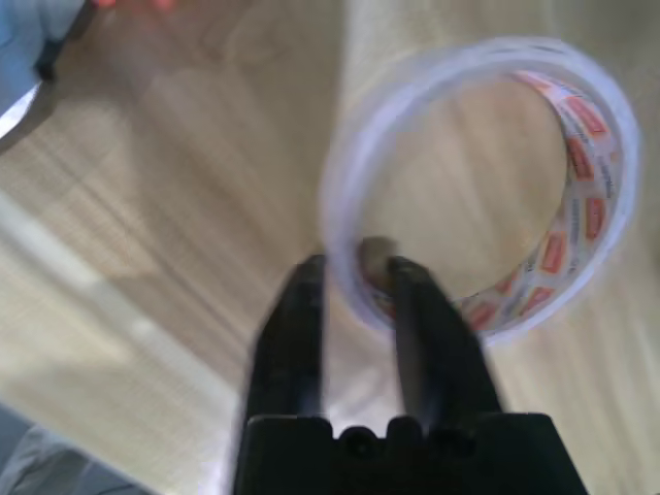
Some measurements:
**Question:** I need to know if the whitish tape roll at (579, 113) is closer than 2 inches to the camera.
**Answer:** no

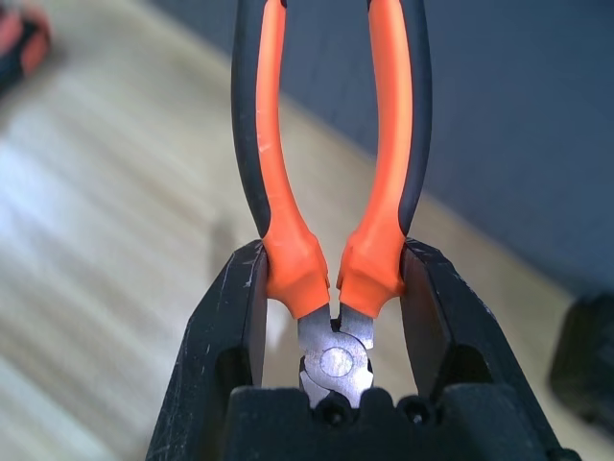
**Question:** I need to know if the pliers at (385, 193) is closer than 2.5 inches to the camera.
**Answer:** no

